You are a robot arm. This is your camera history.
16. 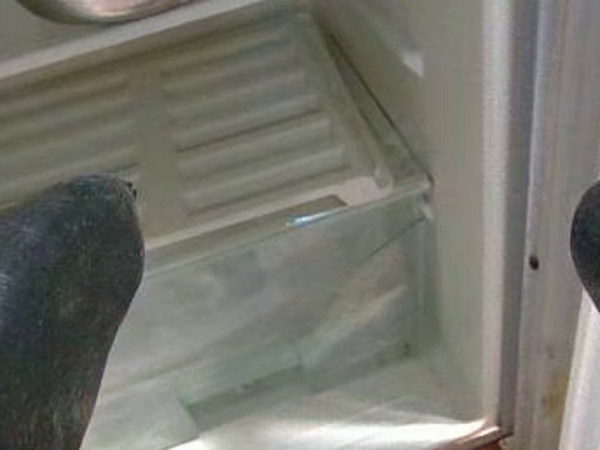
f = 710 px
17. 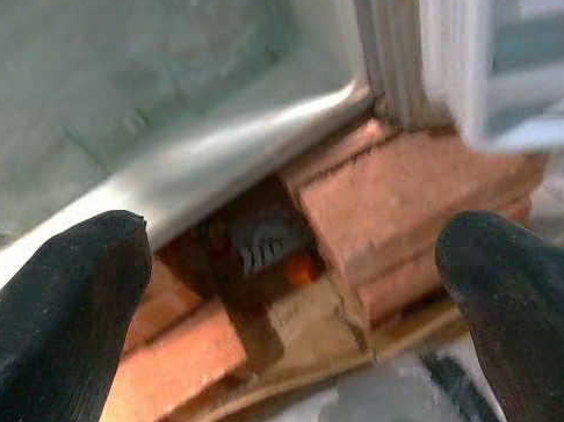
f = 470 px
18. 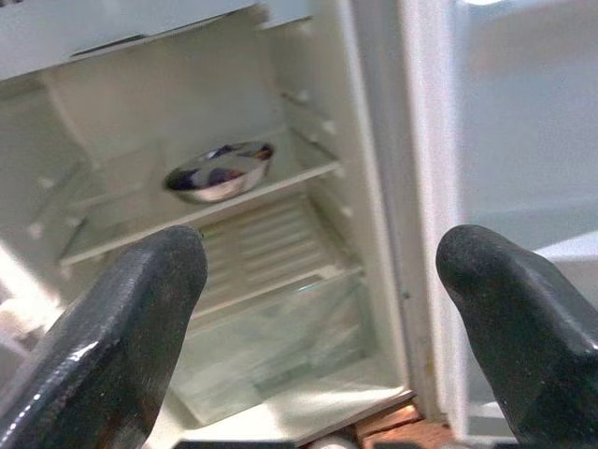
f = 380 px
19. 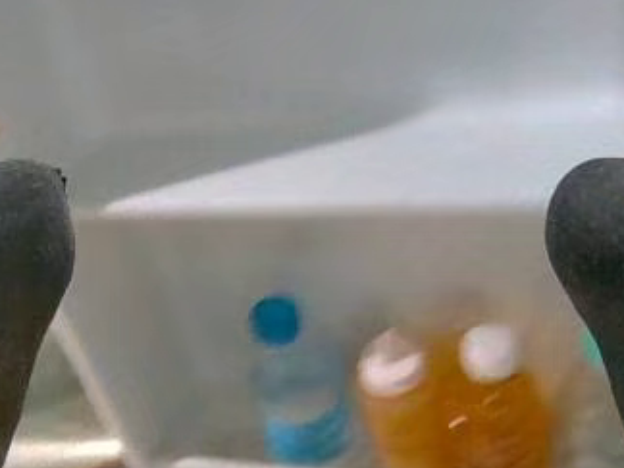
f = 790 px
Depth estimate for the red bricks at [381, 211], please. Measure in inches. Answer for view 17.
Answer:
16.7 in
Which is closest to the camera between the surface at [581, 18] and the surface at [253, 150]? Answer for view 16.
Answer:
the surface at [581, 18]
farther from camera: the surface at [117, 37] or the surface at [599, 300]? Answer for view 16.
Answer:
the surface at [117, 37]
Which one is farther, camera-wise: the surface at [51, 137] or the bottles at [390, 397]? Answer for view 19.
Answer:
the bottles at [390, 397]
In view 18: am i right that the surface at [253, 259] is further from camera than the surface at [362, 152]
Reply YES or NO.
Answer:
YES
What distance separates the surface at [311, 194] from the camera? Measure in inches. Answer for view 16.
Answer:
20.1 in
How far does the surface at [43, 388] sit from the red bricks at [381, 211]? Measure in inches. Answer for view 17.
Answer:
15.1 in
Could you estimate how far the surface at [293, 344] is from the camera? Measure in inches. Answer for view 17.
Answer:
22.8 in
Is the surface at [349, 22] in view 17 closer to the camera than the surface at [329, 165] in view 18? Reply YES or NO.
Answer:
YES
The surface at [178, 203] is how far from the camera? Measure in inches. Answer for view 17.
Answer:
16.9 in
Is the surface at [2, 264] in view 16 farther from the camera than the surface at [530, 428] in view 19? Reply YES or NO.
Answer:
NO
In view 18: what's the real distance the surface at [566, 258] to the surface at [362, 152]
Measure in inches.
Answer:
8.7 in
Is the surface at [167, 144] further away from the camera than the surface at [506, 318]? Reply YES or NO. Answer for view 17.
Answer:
YES
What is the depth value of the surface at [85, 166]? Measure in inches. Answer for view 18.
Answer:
25.2 in
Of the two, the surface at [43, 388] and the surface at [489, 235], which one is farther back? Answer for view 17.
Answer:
the surface at [489, 235]
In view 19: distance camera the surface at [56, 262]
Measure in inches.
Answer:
3.8 in
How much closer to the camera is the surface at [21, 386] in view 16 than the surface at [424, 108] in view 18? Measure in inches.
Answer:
8.6 in
